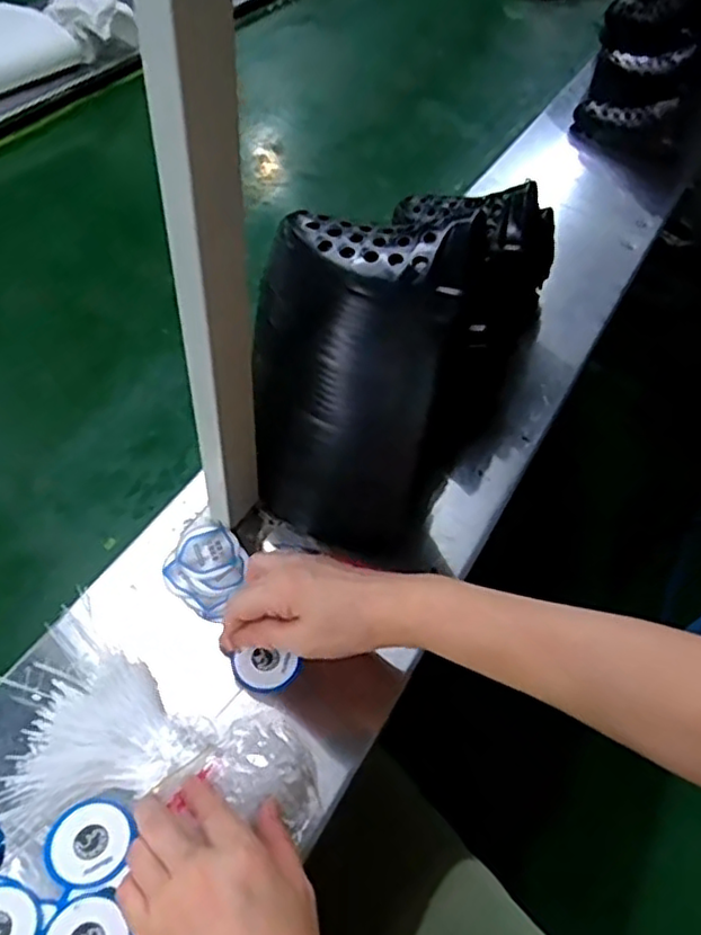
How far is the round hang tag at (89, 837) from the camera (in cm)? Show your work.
Edge pixels: (44, 842), (131, 841)
Physical size ~ 5.2 cm
Size in the image = sqrt((131 - 44)**2 + (842 - 841)**2) = 87 px
Focal length ~ 710 px
Distance from the camera = focal length * physical size / size in the image = 710 * 5.2 / 87 = 42.4 cm
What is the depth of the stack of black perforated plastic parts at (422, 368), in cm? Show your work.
Edge pixels: (403, 200), (403, 547)
Physical size ~ 28.8 cm
Size in the image = 547 - 200 = 347 px
Distance from the camera = focal length * physical size / size in the image = 710 * 28.8 / 347 = 58.9 cm
